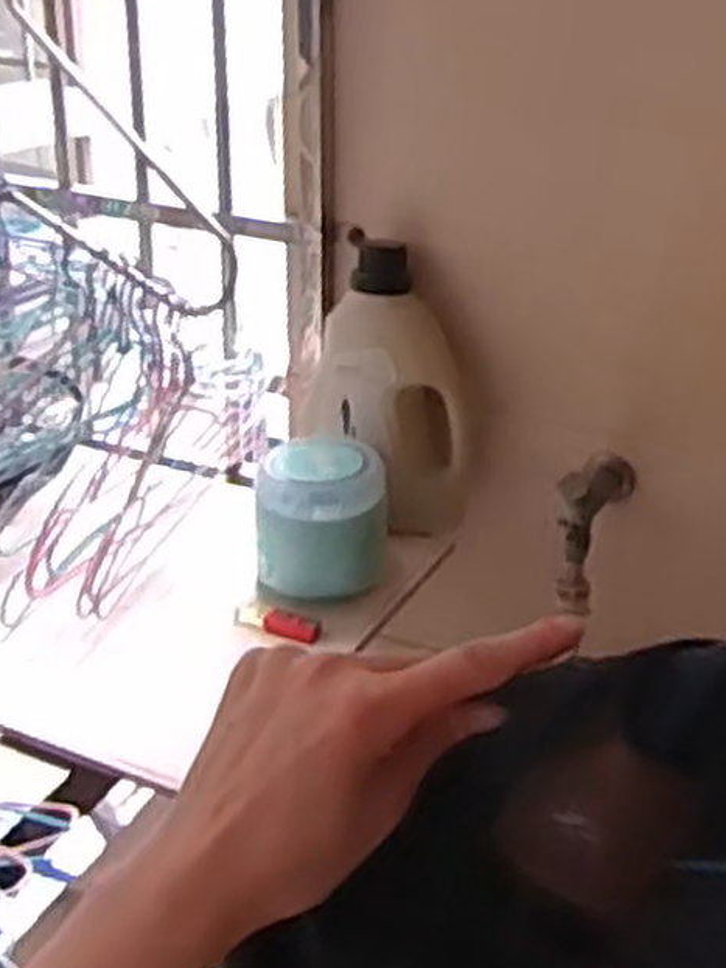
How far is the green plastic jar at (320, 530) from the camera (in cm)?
104.7
